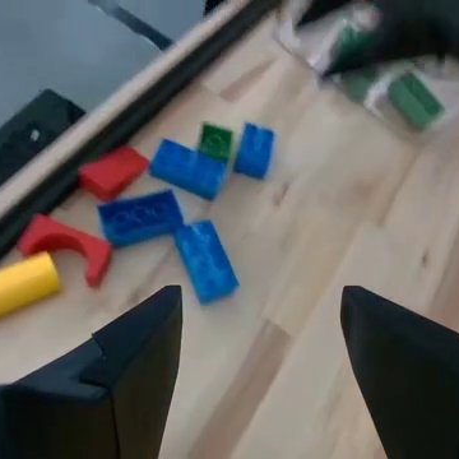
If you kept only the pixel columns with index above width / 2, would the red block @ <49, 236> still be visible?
No
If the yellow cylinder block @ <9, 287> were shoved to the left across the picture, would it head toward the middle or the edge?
The edge
